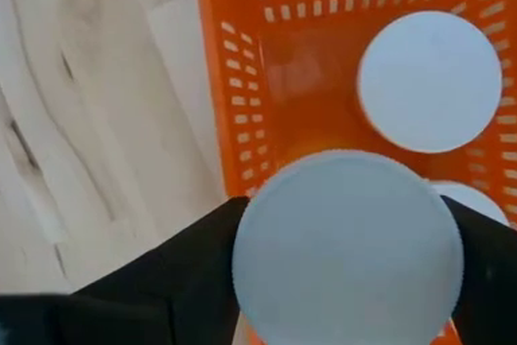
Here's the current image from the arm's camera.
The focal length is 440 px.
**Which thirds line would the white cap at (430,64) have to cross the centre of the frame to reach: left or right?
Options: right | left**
left

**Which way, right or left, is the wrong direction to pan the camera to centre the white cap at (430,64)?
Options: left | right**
left

